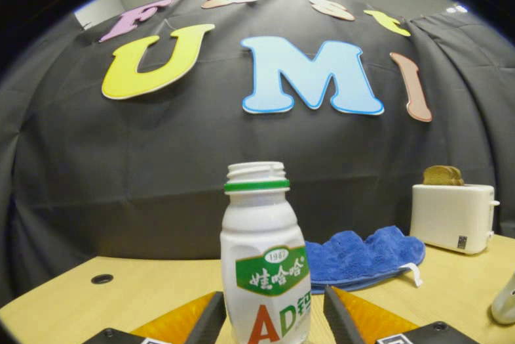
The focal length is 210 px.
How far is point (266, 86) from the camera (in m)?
0.437
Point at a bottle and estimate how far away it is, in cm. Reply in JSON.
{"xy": [267, 287], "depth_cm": 9.8}
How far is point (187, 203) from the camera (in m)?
0.455
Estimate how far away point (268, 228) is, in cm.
9.9
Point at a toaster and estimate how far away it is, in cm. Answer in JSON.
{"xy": [439, 211], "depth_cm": 38.9}
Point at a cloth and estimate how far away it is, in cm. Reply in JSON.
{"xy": [351, 264], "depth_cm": 33.2}
